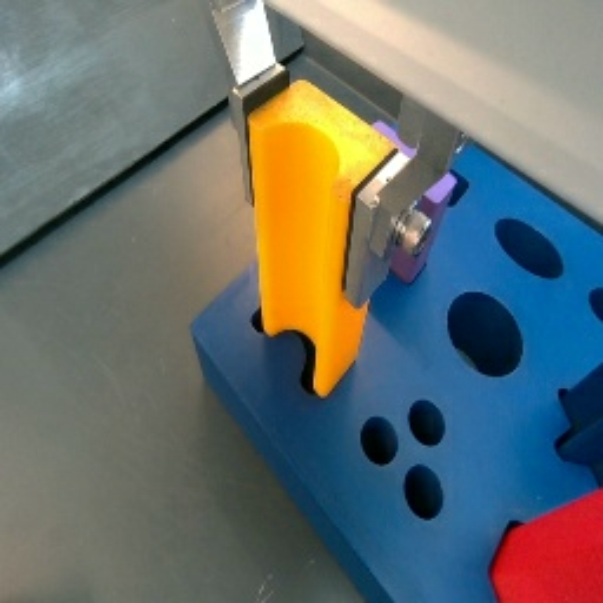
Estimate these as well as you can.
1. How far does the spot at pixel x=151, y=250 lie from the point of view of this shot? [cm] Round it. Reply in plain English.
Roughly 29 centimetres.
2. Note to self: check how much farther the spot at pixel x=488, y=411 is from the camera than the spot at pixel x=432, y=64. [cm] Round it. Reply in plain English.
About 12 centimetres further away.
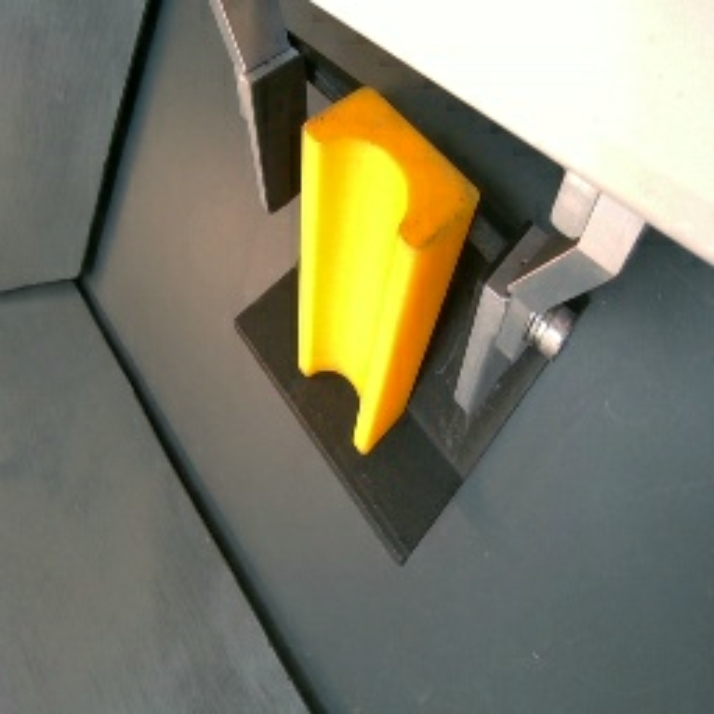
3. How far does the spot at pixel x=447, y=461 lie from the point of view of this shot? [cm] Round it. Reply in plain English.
Roughly 20 centimetres.
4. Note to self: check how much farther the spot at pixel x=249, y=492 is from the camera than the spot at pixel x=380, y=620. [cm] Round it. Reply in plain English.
About 4 centimetres further away.
